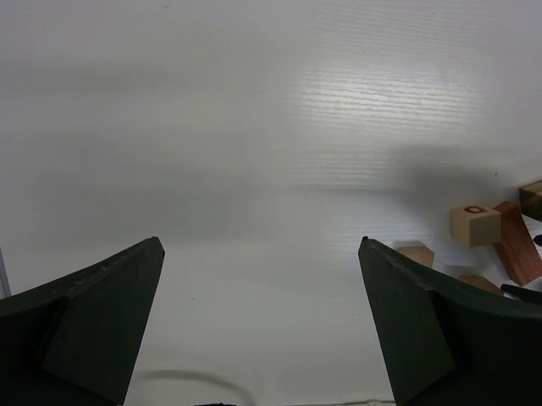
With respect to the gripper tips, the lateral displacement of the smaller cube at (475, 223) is 18.7 cm right.
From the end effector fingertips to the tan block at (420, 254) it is 22.5 cm.
